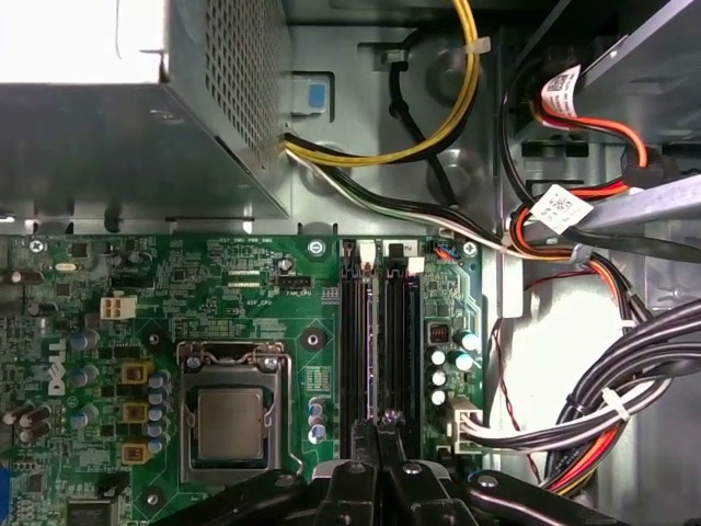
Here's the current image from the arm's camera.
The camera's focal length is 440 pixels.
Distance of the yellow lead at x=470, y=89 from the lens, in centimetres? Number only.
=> 15.2
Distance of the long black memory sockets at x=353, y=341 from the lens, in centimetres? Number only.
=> 20.2
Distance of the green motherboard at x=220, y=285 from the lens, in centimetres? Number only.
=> 20.6
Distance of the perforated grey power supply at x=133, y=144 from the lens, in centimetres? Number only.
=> 9.4
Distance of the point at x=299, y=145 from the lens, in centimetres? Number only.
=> 19.2
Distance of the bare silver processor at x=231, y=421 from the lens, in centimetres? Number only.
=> 19.8
